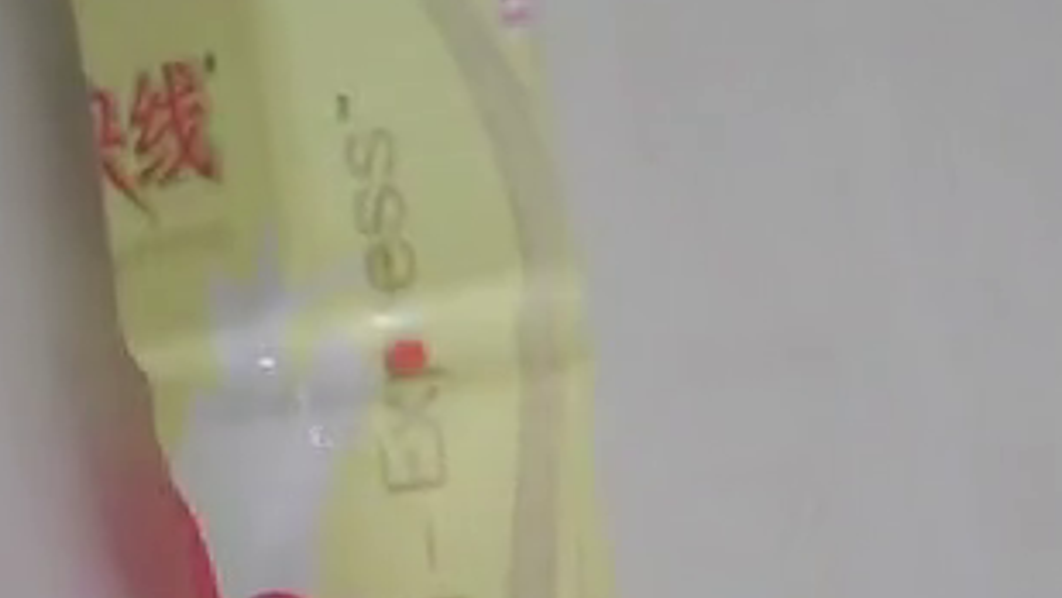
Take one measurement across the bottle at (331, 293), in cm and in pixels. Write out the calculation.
True span ≈ 5.8 cm
Endpoints: (120, 326), (568, 257)
Span in the image = √((568 − 120)² + (326 − 257)²) = 453 px
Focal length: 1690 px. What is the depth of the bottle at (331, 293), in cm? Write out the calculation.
Depth = focal length × true span ÷ span in the image = 1690 × 5.8 ÷ 453 = 21.6 cm
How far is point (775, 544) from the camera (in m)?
0.301
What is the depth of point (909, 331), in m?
0.310
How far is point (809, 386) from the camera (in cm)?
30.3
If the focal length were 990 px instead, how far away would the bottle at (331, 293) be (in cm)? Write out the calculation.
Depth = focal length × true span ÷ span in the image = 990 × 5.8 ÷ 453 = 12.7 cm
